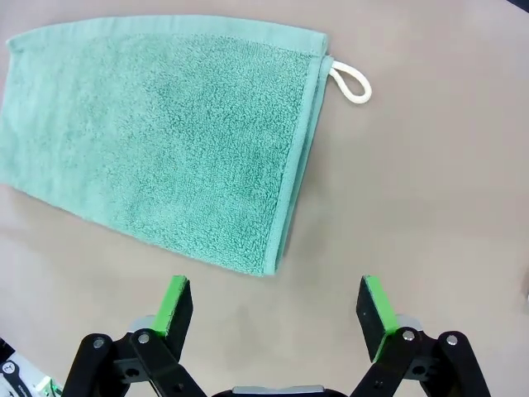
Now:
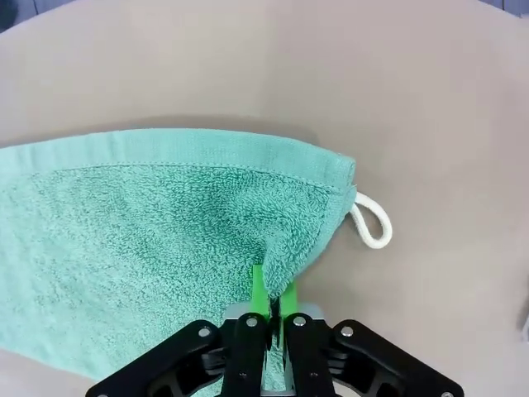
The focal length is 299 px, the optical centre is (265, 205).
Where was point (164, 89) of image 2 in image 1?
out of view
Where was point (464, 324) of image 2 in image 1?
[470, 257]
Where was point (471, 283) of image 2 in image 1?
[478, 210]
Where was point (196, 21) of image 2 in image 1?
out of view
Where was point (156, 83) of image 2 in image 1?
out of view
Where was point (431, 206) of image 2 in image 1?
[446, 122]
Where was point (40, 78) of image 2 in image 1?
out of view
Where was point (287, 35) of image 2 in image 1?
out of view
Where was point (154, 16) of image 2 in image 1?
out of view
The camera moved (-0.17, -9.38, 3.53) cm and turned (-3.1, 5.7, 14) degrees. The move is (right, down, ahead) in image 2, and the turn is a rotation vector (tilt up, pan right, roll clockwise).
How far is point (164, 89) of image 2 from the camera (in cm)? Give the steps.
Match in image 1: out of view, so can't triangulate
Depth by eye ~ 13.2 cm
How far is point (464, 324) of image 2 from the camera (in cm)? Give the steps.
Match in image 1: (470, 257)
Lens distortion: too large to triangulate
Depth by eye ~ 17.0 cm
